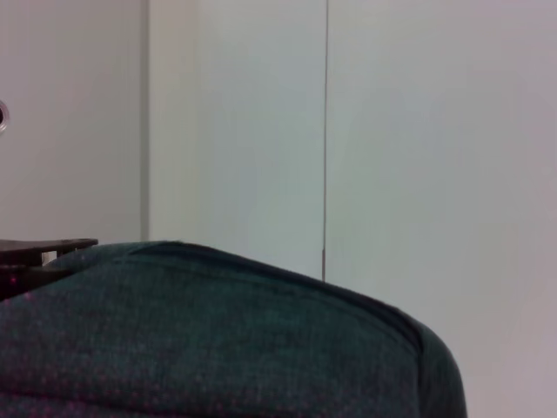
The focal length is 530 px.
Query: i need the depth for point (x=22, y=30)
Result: Roughly 964 millimetres from the viewpoint.
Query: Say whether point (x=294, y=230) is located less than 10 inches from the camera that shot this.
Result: no
